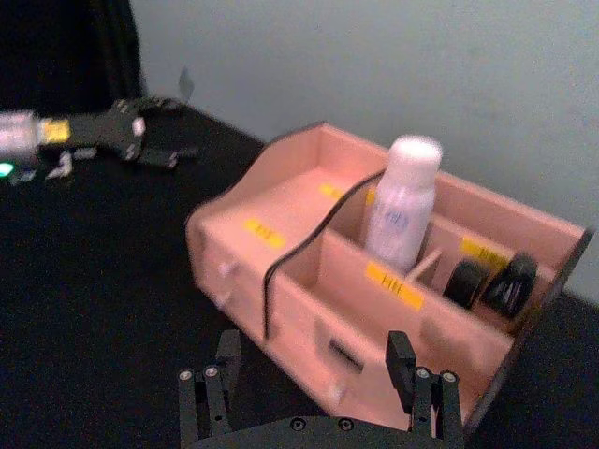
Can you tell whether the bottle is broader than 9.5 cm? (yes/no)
no

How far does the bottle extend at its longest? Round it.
~10 cm

